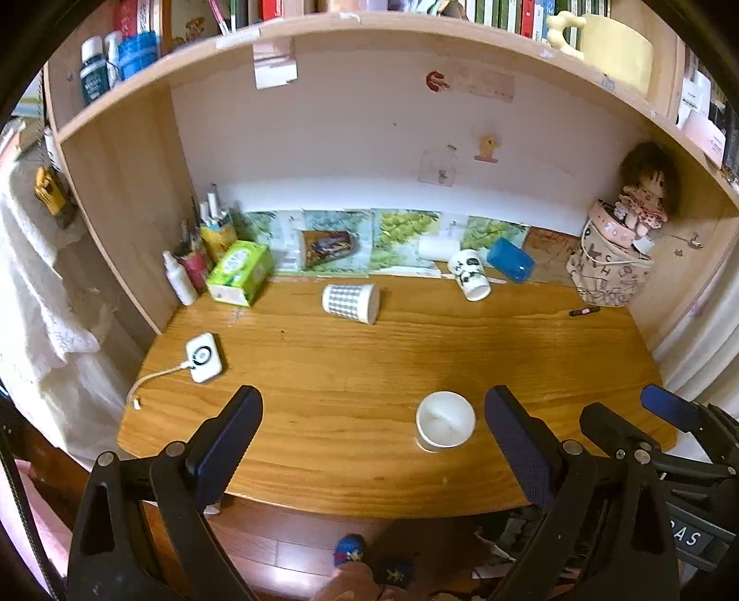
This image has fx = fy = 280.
> Need depth of the white patterned mug at [470, 280] from the camera. Report lengths in cm. Answer in JSON.
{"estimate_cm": 51.7}
> What distance separates the wooden desk at [370, 361] from the camera? Report lengths in cm. Answer in JSON.
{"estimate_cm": 45.7}
> Is the pen at [584, 311] less than 30 cm away from where the picture was taken? Answer in JSON.
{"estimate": false}
> Looking at this photo, is the green tissue box at [239, 273] or the white charger at [203, 357] farther from where the picture was taken? Answer in JSON.
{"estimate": "green tissue box"}
> Between the blue cup at [509, 265] and the white paper cup at [445, 420], which is at greater depth? Answer in JSON.
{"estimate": "blue cup"}
